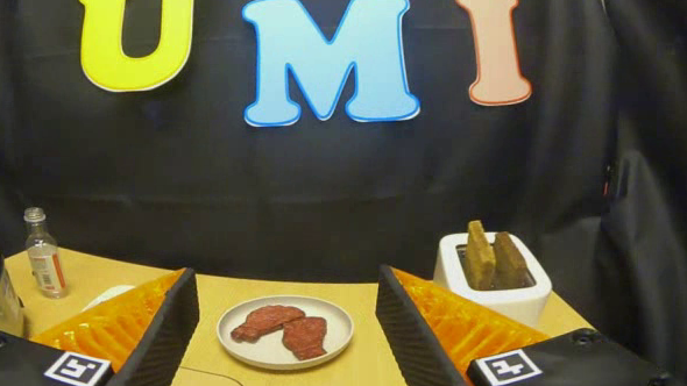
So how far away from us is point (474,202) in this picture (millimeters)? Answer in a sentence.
Point (474,202) lies at roughly 811 mm from the camera.
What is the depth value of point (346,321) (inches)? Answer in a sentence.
The estimated depth of point (346,321) from the camera is 22.2 in.
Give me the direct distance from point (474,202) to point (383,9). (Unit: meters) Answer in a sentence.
The straight-line distance between point (474,202) and point (383,9) is 0.519 m.
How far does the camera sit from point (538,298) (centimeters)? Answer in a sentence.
The camera sees point (538,298) at a depth of 36.7 cm.
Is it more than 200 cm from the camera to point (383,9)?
No.
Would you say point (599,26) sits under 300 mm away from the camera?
No.
